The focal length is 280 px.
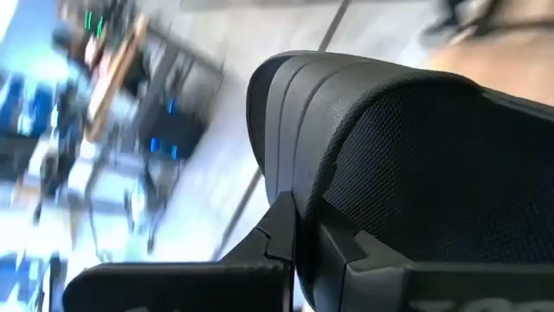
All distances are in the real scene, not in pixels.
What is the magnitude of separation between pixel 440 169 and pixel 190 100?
2956 mm

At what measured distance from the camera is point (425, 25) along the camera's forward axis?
1.460 meters

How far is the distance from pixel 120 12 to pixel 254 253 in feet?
10.912

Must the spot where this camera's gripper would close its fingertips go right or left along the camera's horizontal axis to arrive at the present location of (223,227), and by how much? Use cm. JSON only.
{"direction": "left", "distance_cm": 43.3}

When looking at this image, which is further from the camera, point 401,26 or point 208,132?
point 208,132

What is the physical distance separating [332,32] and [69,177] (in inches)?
100.36

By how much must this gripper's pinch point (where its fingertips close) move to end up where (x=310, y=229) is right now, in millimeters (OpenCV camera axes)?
(-1, 2, -24)

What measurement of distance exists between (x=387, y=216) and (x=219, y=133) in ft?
8.291

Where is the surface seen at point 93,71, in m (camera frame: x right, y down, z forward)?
(-1.763, -0.824, 2.629)

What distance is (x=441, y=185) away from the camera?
0.131 m

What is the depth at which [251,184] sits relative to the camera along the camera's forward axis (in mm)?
2052

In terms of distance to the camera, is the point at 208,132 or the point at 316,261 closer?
the point at 316,261

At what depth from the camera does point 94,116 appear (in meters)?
2.404

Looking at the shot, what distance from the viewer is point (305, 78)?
11.1cm

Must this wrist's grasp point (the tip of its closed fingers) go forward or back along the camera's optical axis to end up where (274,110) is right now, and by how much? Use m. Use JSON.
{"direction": "forward", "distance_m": 0.024}

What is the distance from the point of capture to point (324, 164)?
8.2cm

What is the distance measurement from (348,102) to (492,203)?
9.1cm

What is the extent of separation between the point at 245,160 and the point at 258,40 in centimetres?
114.6

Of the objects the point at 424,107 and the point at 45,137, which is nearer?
the point at 424,107

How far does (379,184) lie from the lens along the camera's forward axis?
135 mm

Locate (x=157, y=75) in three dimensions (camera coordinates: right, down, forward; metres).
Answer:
(-1.141, -0.772, 2.607)

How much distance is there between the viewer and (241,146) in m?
2.257

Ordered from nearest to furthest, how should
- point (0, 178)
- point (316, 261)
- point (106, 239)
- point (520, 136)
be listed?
1. point (316, 261)
2. point (520, 136)
3. point (0, 178)
4. point (106, 239)

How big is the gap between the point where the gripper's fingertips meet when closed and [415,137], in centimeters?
6.4

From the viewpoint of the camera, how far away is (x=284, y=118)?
0.119m

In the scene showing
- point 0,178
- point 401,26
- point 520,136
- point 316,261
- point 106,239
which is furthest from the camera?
point 106,239

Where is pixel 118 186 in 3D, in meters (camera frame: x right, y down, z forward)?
(-1.748, 0.306, 3.023)
